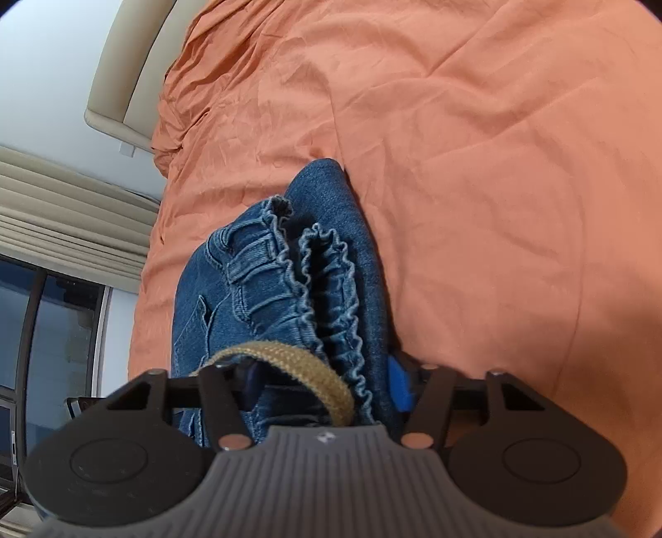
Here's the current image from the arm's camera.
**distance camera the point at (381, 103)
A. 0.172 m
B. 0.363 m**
A

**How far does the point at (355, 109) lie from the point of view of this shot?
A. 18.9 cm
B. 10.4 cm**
A

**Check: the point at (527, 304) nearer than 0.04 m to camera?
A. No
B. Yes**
A

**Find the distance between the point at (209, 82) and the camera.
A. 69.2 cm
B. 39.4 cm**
A

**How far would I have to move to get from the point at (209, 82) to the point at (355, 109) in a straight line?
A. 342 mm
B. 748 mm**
B

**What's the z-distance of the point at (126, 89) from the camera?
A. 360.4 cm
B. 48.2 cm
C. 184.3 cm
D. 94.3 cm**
D

